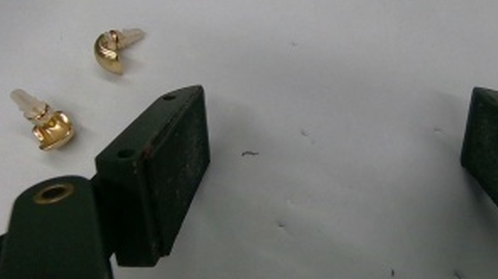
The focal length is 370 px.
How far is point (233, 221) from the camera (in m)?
0.10
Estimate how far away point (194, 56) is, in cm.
11.9
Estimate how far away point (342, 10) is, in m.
0.13
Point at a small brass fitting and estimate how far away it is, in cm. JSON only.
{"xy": [113, 41], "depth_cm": 11.3}
